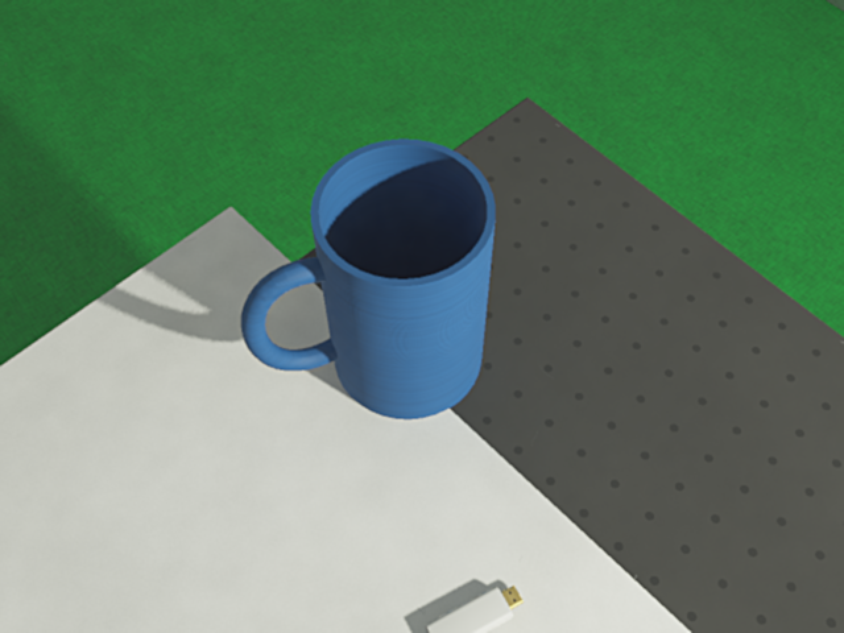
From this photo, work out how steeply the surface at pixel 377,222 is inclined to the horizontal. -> roughly 90 deg
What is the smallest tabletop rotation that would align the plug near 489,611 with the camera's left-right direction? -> roughly 28 deg
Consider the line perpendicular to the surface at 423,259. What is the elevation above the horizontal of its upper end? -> roughly 0 deg
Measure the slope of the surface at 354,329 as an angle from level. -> roughly 90 deg
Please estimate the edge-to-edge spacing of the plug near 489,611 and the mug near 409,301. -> roughly 8.4 centimeters
